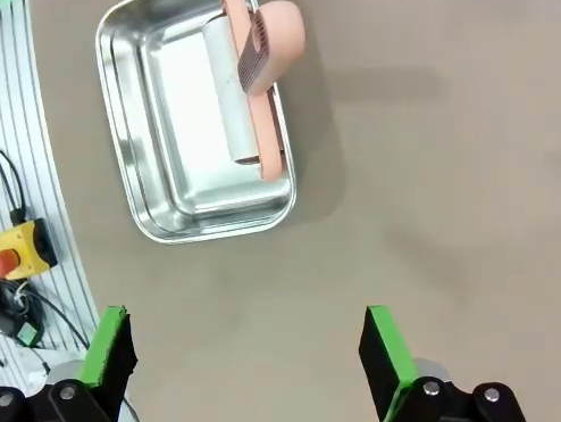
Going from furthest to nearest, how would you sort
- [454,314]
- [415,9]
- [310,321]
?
1. [310,321]
2. [454,314]
3. [415,9]

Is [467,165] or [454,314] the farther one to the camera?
[454,314]

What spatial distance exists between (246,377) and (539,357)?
0.275m

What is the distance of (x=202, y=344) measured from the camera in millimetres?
371

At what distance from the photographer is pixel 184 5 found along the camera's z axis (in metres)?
0.287

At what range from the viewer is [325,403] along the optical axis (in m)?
0.357

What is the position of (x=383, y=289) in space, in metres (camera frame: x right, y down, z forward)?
(0.083, 0.063, 0.323)

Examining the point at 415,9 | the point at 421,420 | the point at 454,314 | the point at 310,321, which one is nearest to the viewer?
the point at 421,420

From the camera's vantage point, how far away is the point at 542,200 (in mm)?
280

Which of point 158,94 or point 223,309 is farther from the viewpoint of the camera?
point 223,309

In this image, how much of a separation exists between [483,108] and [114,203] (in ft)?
1.061

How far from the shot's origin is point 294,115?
30.9 cm

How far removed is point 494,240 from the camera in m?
0.295

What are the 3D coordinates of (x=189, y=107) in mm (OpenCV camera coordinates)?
(-74, -85, 325)

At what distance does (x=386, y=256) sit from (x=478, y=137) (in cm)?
11.7

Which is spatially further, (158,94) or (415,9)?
(158,94)

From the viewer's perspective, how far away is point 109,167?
352mm

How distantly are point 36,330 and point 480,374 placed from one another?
25.56 inches

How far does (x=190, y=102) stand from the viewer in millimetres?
324

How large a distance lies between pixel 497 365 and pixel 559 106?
0.224 meters

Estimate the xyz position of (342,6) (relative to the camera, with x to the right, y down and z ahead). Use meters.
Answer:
(0.048, -0.154, 0.283)

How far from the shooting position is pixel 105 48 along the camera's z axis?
10.90 inches

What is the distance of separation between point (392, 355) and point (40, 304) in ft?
2.187
